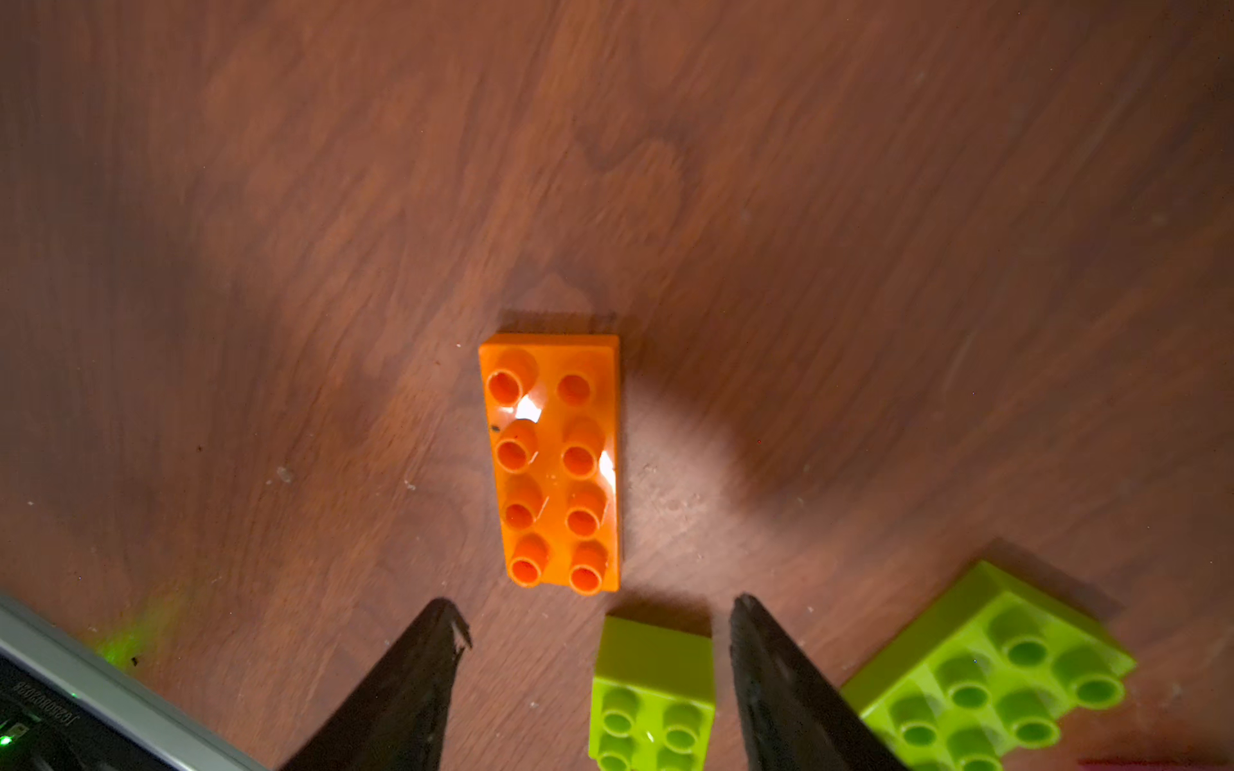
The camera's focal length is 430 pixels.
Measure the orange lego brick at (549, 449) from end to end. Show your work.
Physical size ~ 6.3 cm
Edge pixels: (549, 335), (549, 583)
Apparent size = 583 - 335 = 248 px
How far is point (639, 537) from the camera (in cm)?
11.9
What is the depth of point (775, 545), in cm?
11.2
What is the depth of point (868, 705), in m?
0.11
